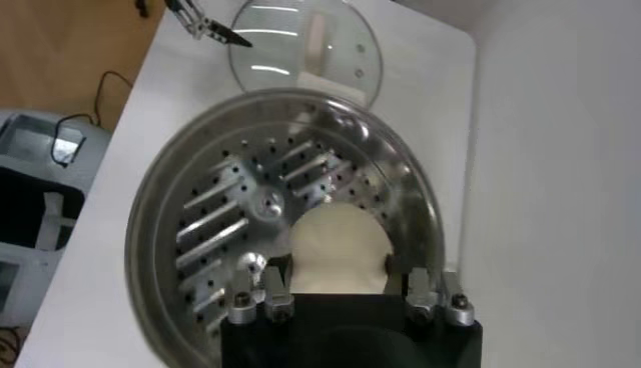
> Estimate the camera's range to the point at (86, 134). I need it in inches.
approximately 37.4 inches
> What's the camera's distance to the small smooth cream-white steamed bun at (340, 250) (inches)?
approximately 9.0 inches
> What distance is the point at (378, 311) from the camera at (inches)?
approximately 6.0 inches
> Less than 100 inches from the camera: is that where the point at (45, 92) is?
yep
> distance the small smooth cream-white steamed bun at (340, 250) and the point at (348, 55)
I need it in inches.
approximately 19.0 inches
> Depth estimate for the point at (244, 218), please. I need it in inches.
approximately 14.2 inches
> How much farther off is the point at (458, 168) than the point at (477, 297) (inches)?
approximately 3.8 inches
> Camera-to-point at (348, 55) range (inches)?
approximately 24.1 inches
